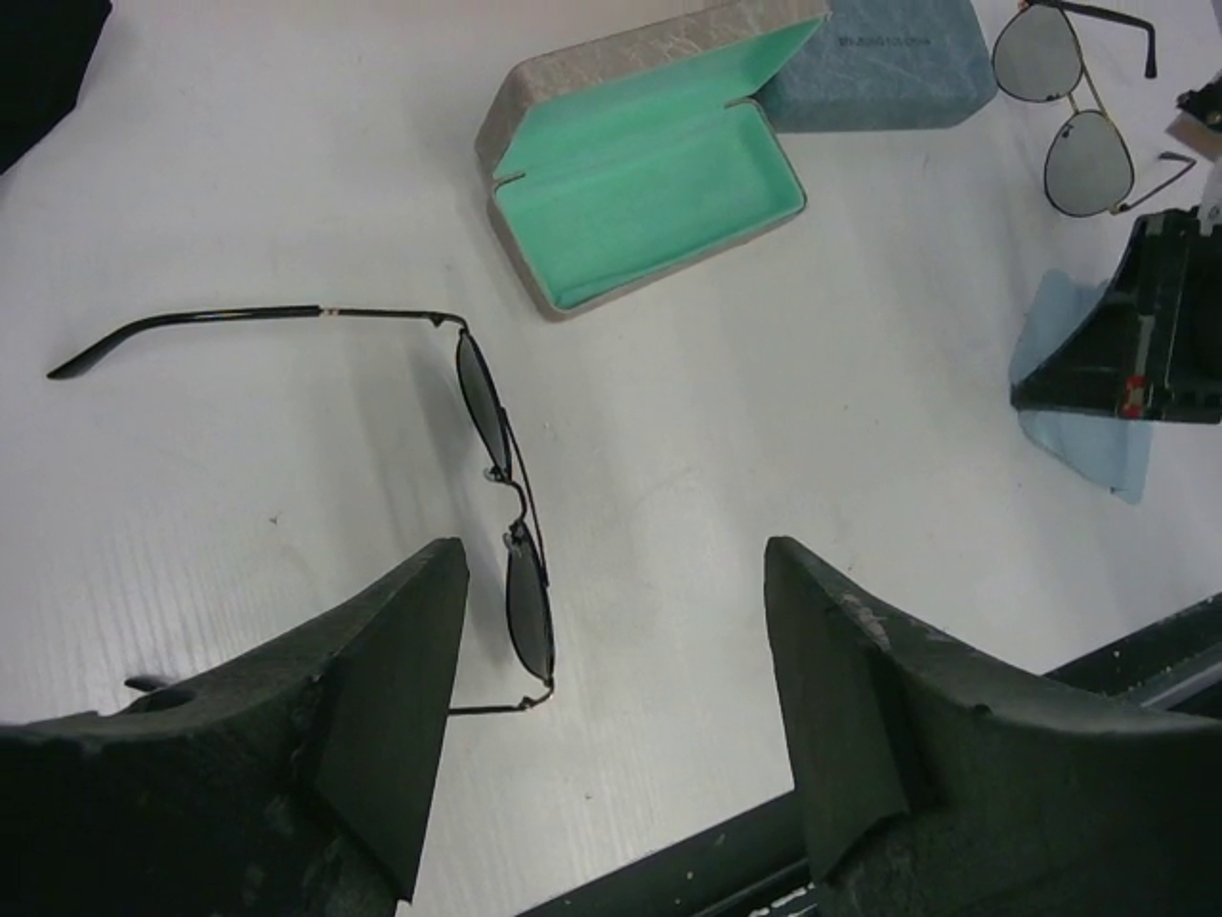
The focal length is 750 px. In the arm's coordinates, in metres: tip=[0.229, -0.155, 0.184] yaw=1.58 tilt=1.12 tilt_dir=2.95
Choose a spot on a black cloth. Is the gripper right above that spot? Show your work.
Black cloth: at (48, 37)
Spot straight below the gripper: (457, 585)
Offset right in the image: about -0.155 m
Offset up in the image: about 0.190 m
Image right, in the arm's axes = (cos(yaw), sin(yaw)) = (cos(1.58), sin(1.58)) = (-0.009, 1.000)
Image up, in the arm's axes = (-sin(yaw), cos(yaw)) = (-1.000, -0.009)
Move = offset right * image right + offset up * image up = -0.155 * (-0.009, 1.000) + 0.190 * (-1.000, -0.009) = (-0.189, -0.157) m
Goal = tip + move = (0.229, -0.155) + (-0.189, -0.157) = (0.040, -0.312) m
Distance to move = sqrt((-0.189)^2 + (-0.157)^2) = 0.246 m
Lined up (within 0.02 m)? 0.246 >= 0.02, so no
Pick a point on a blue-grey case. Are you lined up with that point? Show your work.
Blue-grey case: at (888, 65)
Spot straight below the gripper: (457, 585)
Offset right in the image: about 0.215 m
Offset up in the image: about 0.277 m
Image right, in the arm's axes = (cos(yaw), sin(yaw)) = (cos(1.58), sin(1.58)) = (-0.009, 1.000)
Image up, in the arm's axes = (-sin(yaw), cos(yaw)) = (-1.000, -0.009)
Move = offset right * image right + offset up * image up = 0.215 * (-0.009, 1.000) + 0.277 * (-1.000, -0.009) = (-0.279, 0.213) m
Goal = tip + move = (0.229, -0.155) + (-0.279, 0.213) = (-0.050, 0.058) m
Distance to move = sqrt((-0.279)^2 + 0.213^2) = 0.351 m
Lined up (within 0.02 m)? 0.351 >= 0.02, so no
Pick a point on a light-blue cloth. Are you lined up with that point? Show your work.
Light-blue cloth: at (1104, 449)
Spot straight below the gripper: (457, 585)
Offset right in the image: about 0.402 m
Offset up in the image: about 0.085 m
Image right, in the arm's axes = (cos(yaw), sin(yaw)) = (cos(1.58), sin(1.58)) = (-0.009, 1.000)
Image up, in the arm's axes = (-sin(yaw), cos(yaw)) = (-1.000, -0.009)
Move = offset right * image right + offset up * image up = 0.402 * (-0.009, 1.000) + 0.085 * (-1.000, -0.009) = (-0.089, 0.401) m
Goal = tip + move = (0.229, -0.155) + (-0.089, 0.401) = (0.140, 0.246) m
Distance to move = sqrt((-0.089)^2 + 0.401^2) = 0.411 m
Lined up (within 0.02 m)? 0.411 >= 0.02, so no
